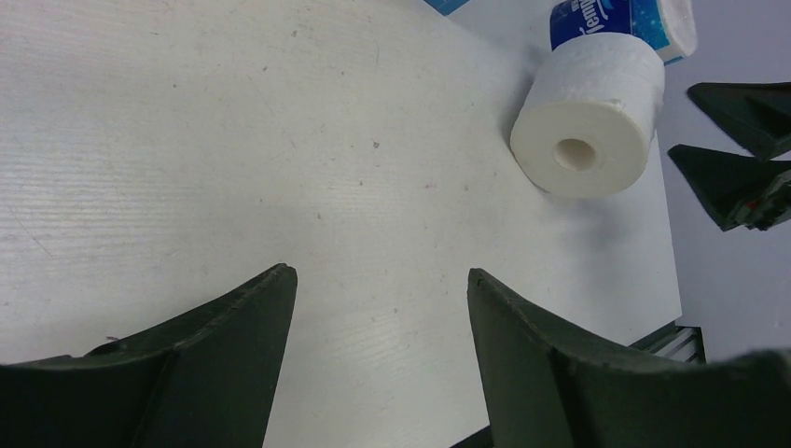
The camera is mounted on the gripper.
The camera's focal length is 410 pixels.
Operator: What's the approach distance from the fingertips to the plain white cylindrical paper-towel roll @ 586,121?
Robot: 18.7 cm
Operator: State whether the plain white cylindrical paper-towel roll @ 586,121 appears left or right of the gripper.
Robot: Right
